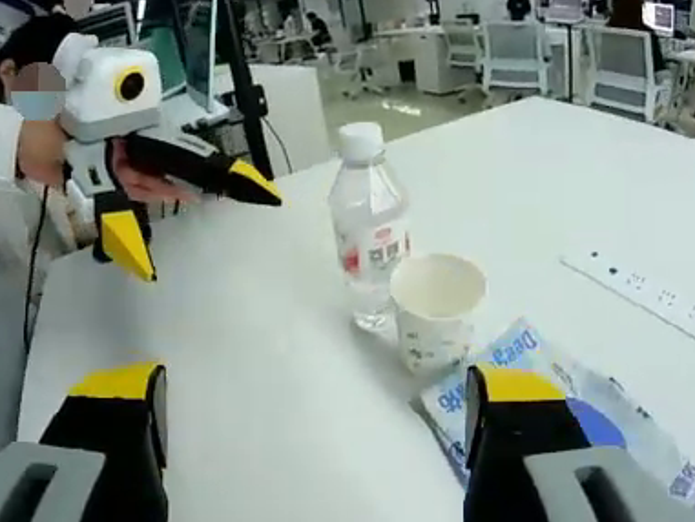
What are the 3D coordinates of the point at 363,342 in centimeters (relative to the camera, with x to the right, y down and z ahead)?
(1.5, 7.2, 33.4)

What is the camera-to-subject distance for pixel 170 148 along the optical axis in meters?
0.269

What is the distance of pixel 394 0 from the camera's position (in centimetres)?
477.2

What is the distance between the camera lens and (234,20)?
0.576 m

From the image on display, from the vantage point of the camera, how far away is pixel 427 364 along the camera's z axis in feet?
0.898

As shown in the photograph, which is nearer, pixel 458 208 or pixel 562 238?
pixel 562 238

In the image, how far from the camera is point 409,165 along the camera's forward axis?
2.086 ft

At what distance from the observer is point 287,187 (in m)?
0.625

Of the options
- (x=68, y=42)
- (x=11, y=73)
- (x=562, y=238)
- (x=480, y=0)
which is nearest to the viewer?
(x=68, y=42)

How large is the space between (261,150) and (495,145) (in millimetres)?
460

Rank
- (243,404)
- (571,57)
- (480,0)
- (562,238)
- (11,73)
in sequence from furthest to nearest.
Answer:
(480,0), (571,57), (11,73), (562,238), (243,404)

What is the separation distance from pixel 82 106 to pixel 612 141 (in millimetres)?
833

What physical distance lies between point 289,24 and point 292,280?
18.042 ft

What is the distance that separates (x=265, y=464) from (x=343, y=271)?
0.165 metres

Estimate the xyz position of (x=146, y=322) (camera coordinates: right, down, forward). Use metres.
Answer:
(-0.215, 0.074, 0.378)

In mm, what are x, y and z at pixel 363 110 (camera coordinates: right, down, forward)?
(194, -1582, 3857)

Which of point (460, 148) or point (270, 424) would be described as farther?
point (460, 148)

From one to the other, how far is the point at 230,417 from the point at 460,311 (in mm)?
190

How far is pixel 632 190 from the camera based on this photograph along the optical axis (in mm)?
458

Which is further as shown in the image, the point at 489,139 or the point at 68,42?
the point at 489,139

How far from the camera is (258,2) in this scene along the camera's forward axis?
452.9cm

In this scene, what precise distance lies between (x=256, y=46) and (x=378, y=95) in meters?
1.962

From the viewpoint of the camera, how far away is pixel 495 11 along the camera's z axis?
4368 mm
